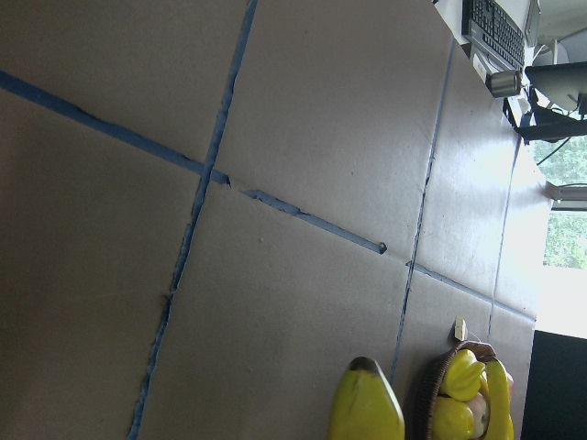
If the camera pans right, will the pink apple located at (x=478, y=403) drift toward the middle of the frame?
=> yes
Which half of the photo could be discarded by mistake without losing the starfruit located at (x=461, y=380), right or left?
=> left
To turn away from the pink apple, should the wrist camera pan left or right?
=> left
